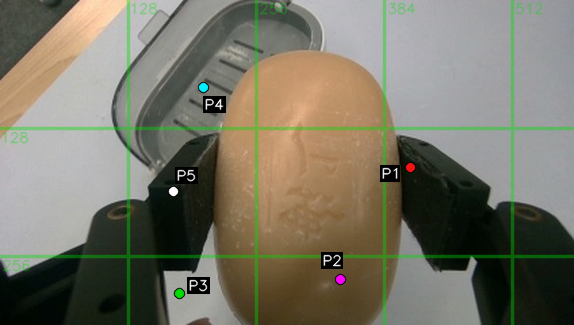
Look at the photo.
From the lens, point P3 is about 7 inches away.
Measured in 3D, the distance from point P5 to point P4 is 5 inches.
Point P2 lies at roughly 3 inches from the camera.
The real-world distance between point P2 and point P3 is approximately 6 inches.
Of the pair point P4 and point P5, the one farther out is point P4.
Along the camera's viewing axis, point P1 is 4 inches out.
